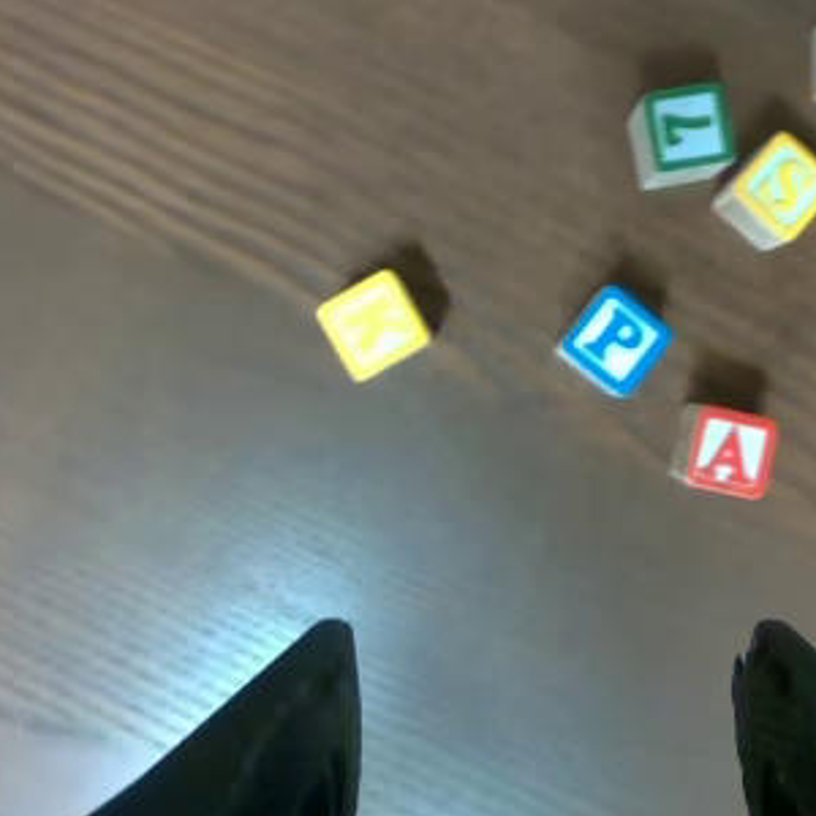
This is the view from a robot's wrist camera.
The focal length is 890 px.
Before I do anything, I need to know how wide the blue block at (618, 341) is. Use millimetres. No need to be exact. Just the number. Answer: 31
